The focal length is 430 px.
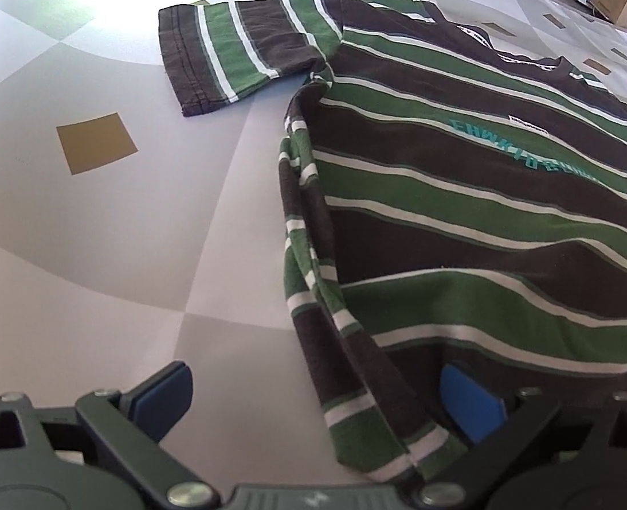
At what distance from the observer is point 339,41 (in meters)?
0.30

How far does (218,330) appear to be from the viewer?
6.71 inches

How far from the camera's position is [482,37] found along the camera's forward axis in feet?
1.11

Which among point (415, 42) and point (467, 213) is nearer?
point (467, 213)

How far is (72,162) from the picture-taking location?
201mm

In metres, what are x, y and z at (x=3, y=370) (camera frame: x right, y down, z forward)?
(-0.122, 0.044, 0.131)

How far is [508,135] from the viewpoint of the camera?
0.27 m

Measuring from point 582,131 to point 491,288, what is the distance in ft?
0.77

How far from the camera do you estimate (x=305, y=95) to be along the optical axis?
229 mm

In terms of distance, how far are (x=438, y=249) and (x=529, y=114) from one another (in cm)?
17.9

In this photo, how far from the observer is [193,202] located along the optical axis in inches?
8.04

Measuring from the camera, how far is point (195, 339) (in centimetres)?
16.6

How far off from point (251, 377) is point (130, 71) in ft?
0.72

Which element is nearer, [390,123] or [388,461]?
[388,461]

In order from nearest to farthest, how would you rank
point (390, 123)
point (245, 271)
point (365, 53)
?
1. point (245, 271)
2. point (390, 123)
3. point (365, 53)

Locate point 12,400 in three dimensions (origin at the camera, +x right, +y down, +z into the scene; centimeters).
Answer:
(-7.0, 3.3, 7.7)

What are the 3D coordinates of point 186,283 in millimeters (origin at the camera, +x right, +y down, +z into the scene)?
(-55, 12, 179)

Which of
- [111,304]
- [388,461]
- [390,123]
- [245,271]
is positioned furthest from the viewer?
[390,123]

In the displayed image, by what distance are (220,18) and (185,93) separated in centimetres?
11.5

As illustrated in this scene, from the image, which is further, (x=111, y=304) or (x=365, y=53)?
(x=365, y=53)

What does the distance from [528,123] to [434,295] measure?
19.7cm

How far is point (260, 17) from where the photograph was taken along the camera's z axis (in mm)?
313

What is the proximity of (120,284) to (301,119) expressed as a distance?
120 mm
